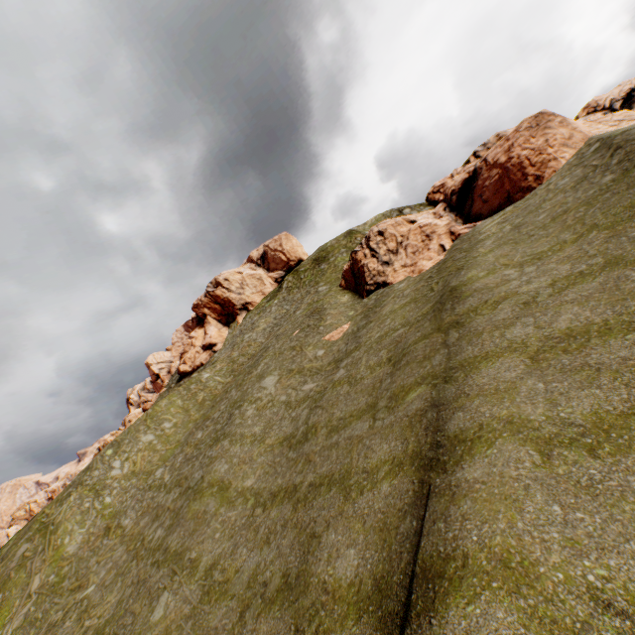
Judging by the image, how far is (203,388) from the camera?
3581cm

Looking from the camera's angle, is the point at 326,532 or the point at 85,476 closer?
the point at 326,532

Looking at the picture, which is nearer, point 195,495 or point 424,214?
point 195,495

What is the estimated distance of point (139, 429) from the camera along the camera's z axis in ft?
102

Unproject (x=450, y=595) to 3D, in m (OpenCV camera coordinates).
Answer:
(2.10, 4.38, 5.00)

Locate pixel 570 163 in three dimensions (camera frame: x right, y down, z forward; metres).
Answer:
(16.04, -9.80, 20.17)

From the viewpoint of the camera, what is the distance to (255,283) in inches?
2532

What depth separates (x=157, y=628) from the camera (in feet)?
38.0

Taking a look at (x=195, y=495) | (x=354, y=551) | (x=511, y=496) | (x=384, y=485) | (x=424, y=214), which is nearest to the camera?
(x=511, y=496)

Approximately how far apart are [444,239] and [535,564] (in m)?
24.8

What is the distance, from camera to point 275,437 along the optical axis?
1881 centimetres

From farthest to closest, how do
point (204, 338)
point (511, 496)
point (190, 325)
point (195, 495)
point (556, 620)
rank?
point (190, 325), point (204, 338), point (195, 495), point (511, 496), point (556, 620)

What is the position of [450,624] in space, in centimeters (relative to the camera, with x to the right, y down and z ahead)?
(195, 448, 463)

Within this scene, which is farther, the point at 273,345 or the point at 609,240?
the point at 273,345

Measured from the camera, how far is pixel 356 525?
8.71 meters

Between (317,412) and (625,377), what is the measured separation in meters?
13.1

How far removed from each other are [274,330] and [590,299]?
36584 mm

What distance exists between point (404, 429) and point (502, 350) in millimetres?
3923

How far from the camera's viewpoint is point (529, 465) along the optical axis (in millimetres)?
6098

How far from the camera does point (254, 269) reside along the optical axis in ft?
219

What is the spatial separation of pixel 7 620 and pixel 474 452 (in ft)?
91.5

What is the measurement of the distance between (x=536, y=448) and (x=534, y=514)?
1428 mm

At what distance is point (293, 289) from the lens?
5344 cm
